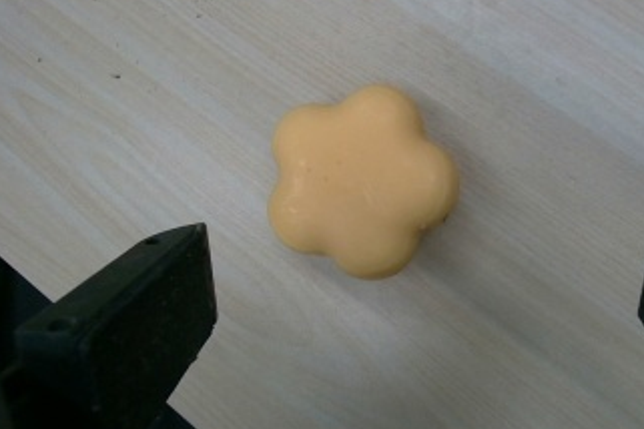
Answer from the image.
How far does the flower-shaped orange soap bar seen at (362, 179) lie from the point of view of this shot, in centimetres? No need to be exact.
Roughly 14 centimetres
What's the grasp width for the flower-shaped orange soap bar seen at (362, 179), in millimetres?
Roughly 61 millimetres
